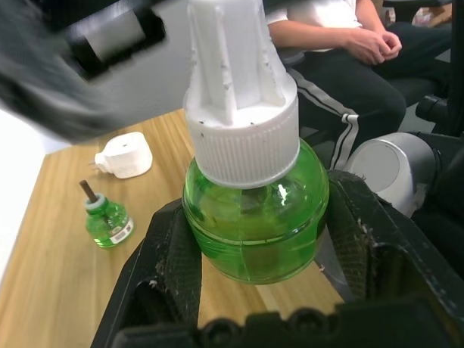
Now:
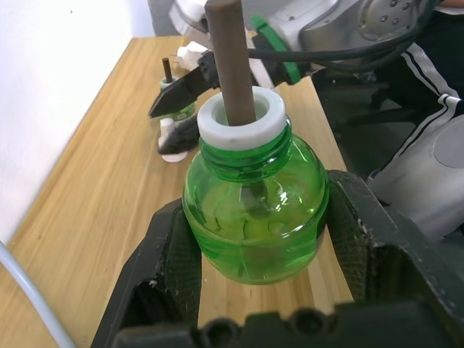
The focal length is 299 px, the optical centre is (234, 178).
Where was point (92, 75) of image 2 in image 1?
[9, 211]
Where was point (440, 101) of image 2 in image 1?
[344, 120]
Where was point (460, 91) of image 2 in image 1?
[355, 108]
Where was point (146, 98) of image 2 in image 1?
[76, 216]
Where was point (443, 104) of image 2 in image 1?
[347, 122]
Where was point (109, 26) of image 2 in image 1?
[16, 154]
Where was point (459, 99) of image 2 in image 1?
[357, 115]
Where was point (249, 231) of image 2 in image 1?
moved
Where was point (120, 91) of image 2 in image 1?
[46, 216]
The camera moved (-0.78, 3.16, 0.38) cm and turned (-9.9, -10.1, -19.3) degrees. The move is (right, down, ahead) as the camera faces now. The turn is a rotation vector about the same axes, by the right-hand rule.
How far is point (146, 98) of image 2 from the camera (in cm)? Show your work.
Same point in image 1: (76, 216)
Lens distortion: small
Without the rotation = (76, 216) rotated by (9.9, 10.1, 19.3) degrees = (142, 122)
Shift in y = 122 - 98 = 24 px
Pixels from centre = 122 - 178 = -56 px
Depth = (focal length · move down - pixels from centre · move ahead) / shift = (299 · 3.16 - (-56) · 0.38) / 24 = (944.84 - (-21.28)) / 24 = 966.12 / 24 = 40.3 cm
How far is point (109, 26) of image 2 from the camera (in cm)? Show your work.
Same point in image 1: (16, 154)
Lens distortion: too large to triangulate
Depth by eye ≈ 44.6 cm
